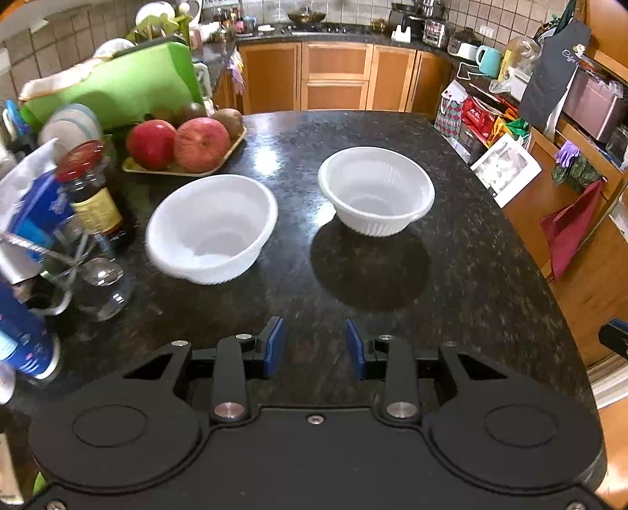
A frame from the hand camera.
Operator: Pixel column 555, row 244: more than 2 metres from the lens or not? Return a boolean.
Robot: false
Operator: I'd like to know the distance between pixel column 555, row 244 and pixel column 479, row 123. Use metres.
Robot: around 1.033 metres
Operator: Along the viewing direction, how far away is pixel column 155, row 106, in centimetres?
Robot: around 45.3 centimetres
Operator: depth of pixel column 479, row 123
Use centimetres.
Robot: around 167.5 centimetres
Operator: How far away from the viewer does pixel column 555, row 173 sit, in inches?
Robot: around 41.2 inches
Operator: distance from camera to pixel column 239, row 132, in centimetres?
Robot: around 43.7 centimetres
